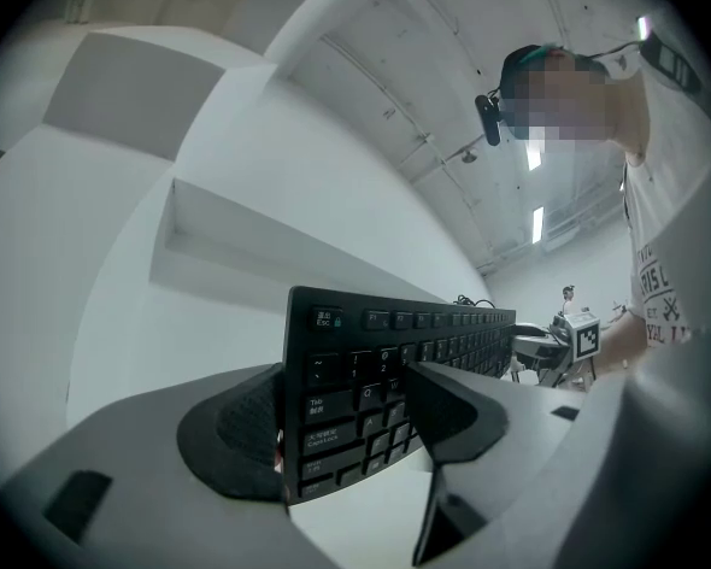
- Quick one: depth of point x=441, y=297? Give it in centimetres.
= 95.7
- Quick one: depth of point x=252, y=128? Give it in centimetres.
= 41.3
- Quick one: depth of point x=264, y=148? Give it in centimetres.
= 42.0
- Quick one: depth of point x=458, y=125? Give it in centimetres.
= 139.4
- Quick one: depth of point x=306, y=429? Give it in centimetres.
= 8.3
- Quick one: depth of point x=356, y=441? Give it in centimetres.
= 9.6
